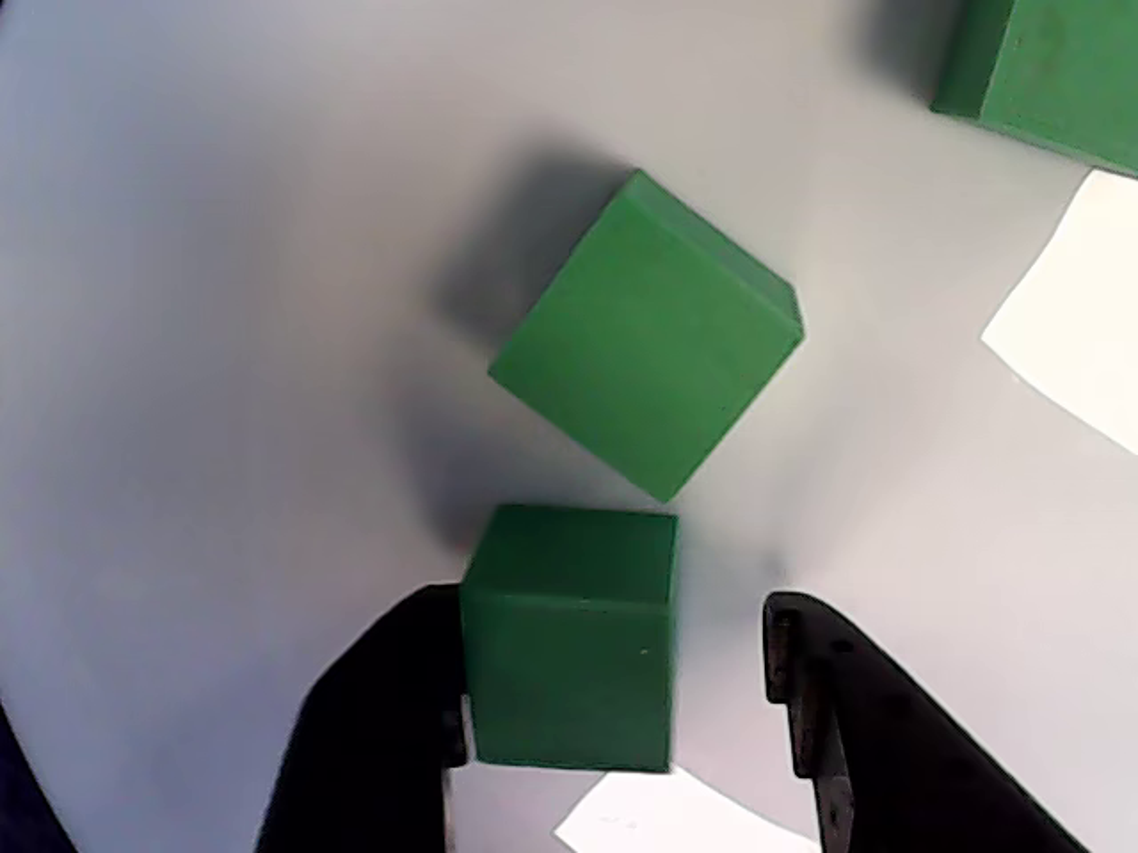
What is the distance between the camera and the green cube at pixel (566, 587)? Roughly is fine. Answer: Roughly 9 cm.
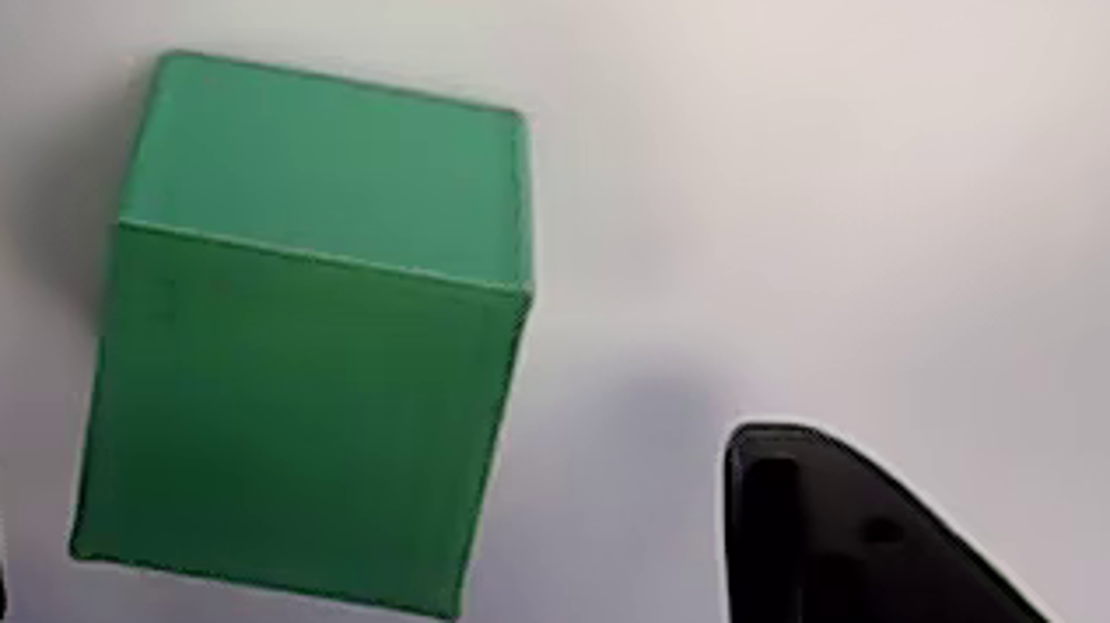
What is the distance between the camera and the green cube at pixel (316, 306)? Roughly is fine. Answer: Roughly 9 cm.
